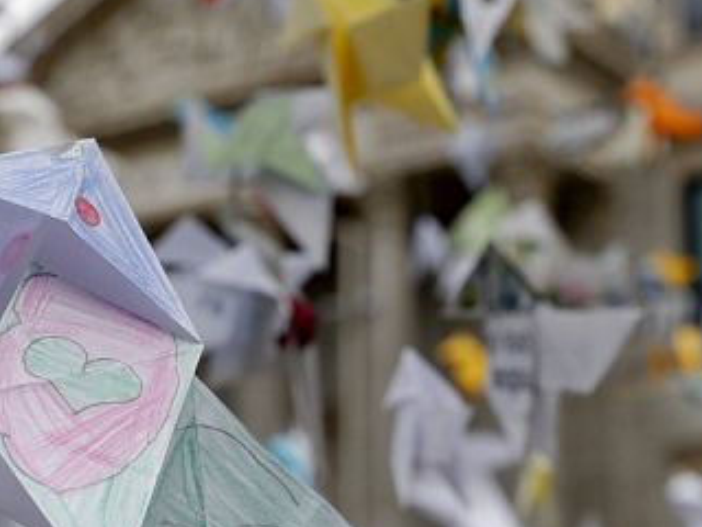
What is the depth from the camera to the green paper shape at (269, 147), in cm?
509.0
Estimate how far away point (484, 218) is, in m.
6.84
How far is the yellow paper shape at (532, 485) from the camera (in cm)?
700.2
